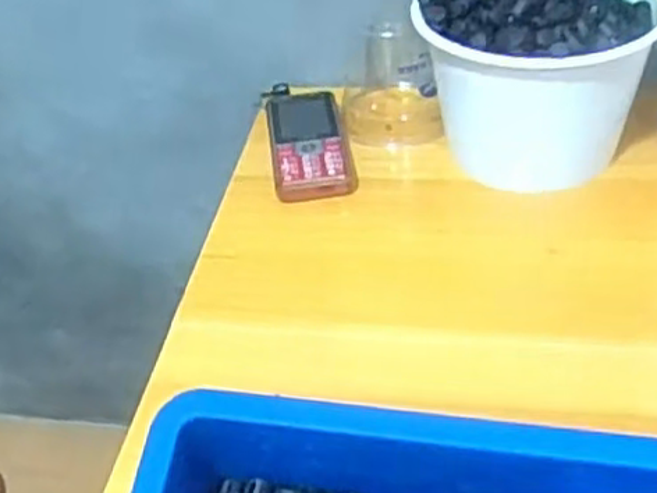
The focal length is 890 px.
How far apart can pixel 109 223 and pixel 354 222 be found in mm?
360

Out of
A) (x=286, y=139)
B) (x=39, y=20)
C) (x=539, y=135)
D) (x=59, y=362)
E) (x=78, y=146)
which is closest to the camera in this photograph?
(x=539, y=135)

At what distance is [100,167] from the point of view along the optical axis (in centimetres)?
87.2

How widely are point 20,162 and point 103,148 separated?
0.304 ft

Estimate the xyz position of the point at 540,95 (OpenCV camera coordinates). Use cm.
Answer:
(14.3, -10.2, 59.9)

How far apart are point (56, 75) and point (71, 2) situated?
0.261 ft

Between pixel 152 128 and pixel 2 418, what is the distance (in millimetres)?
549

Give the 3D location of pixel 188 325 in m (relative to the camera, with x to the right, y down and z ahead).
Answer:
(-0.089, 0.050, 0.564)

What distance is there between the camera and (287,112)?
71.0cm

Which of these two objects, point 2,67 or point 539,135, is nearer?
point 539,135

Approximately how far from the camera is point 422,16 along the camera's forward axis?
607 mm

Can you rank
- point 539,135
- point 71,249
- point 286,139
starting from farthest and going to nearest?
point 71,249 → point 286,139 → point 539,135

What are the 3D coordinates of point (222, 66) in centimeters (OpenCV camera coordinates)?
(-9.5, -16.0, 78.6)

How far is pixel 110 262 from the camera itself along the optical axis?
974 millimetres

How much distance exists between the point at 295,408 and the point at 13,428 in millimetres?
893

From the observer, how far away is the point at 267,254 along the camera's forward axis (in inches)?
24.94

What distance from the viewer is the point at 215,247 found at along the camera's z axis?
2.017ft

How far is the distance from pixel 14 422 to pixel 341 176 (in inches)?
29.17

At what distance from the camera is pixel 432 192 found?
2.321ft

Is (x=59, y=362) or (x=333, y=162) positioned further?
(x=59, y=362)

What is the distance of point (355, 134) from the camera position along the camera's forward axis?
714mm

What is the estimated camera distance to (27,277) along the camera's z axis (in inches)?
40.03

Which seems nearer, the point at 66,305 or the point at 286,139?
the point at 286,139
